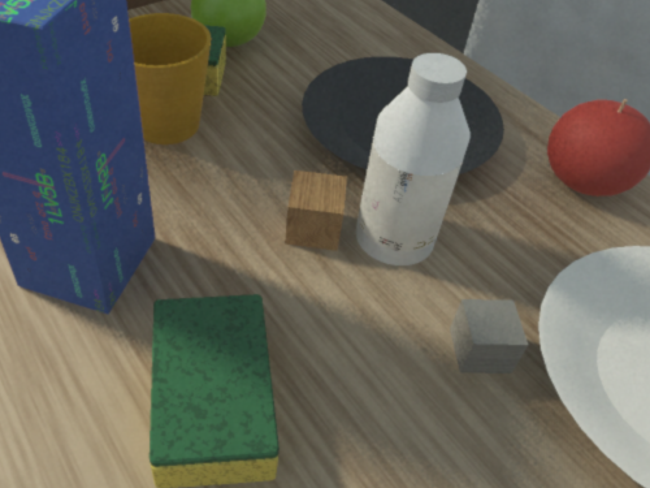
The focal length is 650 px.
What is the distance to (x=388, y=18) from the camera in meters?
0.680

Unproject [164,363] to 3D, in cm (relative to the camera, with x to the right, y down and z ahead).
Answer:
(-8.6, 6.4, 34.5)

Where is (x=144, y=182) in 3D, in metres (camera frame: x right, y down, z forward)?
(-0.114, -0.038, 0.401)

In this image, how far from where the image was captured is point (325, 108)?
547 mm

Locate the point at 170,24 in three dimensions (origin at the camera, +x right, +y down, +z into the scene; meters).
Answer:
(-0.122, -0.174, 0.500)

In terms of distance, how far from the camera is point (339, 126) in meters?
0.541

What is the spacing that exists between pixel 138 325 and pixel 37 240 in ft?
0.267

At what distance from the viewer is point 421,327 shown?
42.2 cm

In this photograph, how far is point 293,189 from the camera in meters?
0.441

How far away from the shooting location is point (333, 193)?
17.41 inches

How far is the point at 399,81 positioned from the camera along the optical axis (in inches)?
23.14

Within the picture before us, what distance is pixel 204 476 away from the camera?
330 millimetres

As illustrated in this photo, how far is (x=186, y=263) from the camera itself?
435 millimetres
